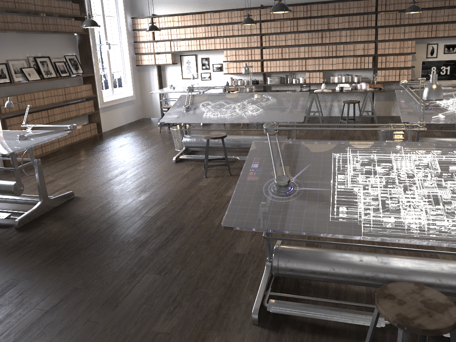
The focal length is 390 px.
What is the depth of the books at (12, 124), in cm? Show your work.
Opposite edges: (6, 122), (19, 122)
True span: about 21.5 cm
Span in pixels = 19 - 6 = 13 px
Distance from the camera = focal length * true span / span in pixels = 390 * 21.5 / 13 = 645.0 cm
